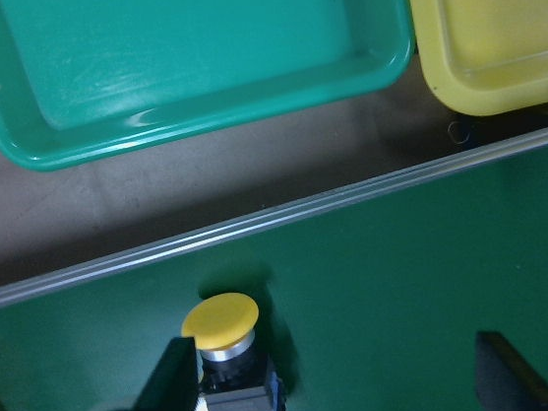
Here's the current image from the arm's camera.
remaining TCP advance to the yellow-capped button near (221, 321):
63mm
